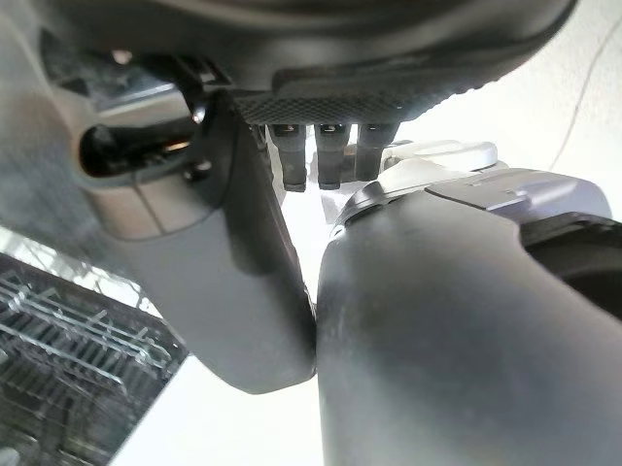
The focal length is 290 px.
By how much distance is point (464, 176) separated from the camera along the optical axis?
0.410 ft

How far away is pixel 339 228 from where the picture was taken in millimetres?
127

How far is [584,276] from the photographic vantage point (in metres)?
0.061

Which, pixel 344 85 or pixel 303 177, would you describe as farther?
pixel 303 177

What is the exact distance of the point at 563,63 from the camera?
58.0 centimetres

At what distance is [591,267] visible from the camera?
0.062m

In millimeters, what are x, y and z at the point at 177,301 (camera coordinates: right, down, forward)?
(-29, 13, 64)

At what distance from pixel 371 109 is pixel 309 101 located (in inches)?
0.65

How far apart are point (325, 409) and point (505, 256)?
51mm

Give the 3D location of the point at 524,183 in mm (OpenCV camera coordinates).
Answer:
(72, -20, 99)

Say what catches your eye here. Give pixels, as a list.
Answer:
- dishwasher rack (69, 359)

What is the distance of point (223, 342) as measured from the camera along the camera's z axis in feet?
0.238

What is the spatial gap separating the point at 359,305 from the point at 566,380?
0.037m

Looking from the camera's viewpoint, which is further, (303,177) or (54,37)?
(303,177)

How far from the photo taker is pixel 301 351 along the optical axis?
0.083 meters

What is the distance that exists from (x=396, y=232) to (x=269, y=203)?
0.042 m

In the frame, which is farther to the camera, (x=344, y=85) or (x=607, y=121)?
(x=607, y=121)

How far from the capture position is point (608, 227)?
0.226ft
